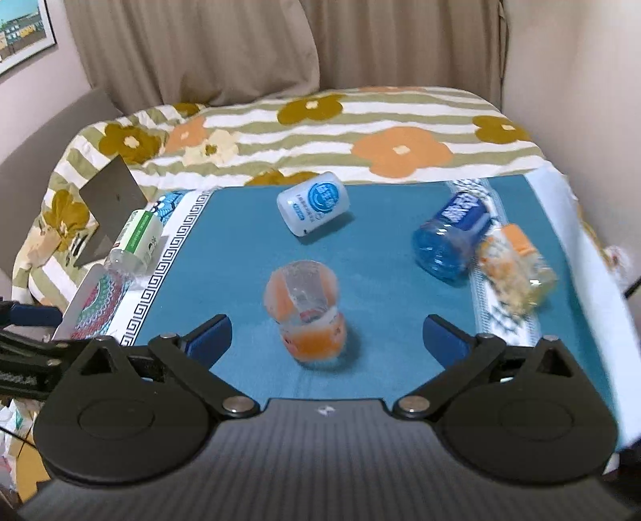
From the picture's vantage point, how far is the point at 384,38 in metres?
1.146

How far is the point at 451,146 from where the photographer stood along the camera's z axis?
32.00 inches

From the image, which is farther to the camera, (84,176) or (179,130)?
(179,130)

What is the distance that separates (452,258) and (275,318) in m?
0.183

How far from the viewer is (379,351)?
270 mm

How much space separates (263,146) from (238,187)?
54.9 cm

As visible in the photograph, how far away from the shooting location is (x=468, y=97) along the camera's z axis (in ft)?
3.548

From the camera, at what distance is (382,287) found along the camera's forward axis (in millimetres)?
319

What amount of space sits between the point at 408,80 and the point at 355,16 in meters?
0.417

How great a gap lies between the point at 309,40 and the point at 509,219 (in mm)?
1142

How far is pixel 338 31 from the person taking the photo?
114.2cm

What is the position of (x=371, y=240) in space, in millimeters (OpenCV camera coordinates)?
(58, -7, 367)

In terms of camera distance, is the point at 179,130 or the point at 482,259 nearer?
the point at 482,259

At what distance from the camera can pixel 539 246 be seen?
0.314m

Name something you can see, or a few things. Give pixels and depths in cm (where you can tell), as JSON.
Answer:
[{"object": "teal mat", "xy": [381, 289], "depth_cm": 31.8}, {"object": "flowered quilt", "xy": [361, 124], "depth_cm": 95.7}, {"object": "blue logo", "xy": [317, 206], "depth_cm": 35.3}, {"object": "blue clear cup", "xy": [453, 241]}, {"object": "green-labelled bottle", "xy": [136, 245], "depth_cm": 35.8}, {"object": "orange label", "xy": [307, 313], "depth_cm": 21.2}]

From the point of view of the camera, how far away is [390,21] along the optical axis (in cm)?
107.4

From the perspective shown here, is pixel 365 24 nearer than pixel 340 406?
No

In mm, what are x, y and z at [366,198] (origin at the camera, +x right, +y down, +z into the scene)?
(61, -69, 424)
